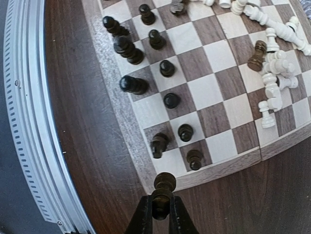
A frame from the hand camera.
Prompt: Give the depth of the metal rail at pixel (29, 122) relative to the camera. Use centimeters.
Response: Depth: 22.3cm.

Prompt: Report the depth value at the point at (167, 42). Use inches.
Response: It's roughly 6.4in from the lens.

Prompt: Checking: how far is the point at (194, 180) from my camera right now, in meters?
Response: I'd estimate 0.174m.

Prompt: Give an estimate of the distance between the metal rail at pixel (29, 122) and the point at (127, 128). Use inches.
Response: Straight line: 7.6in.

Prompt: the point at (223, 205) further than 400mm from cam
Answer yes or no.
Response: No.

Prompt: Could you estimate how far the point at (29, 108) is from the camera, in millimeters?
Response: The point at (29, 108) sits about 221mm away.

